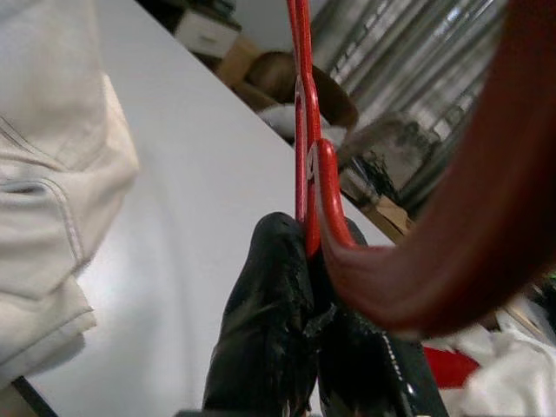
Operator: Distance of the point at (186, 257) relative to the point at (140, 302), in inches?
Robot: I get 2.8 in.
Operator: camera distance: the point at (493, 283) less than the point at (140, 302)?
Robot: Yes.
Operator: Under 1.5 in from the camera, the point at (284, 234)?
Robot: No.
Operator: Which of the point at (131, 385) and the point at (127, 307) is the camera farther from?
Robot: The point at (127, 307) is deeper.
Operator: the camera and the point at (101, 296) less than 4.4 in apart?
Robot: No.
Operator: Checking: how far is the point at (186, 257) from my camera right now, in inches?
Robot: Somewhere near 13.4 in.
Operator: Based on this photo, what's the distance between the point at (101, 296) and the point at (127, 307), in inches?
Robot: That's roughly 0.8 in.
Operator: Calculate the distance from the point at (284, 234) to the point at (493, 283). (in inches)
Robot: 1.6 in
